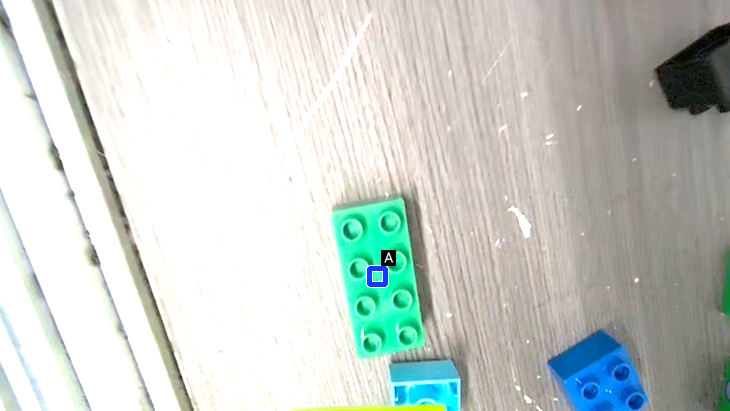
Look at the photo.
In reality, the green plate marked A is 31 mm wide.
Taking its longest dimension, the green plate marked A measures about 63 mm.
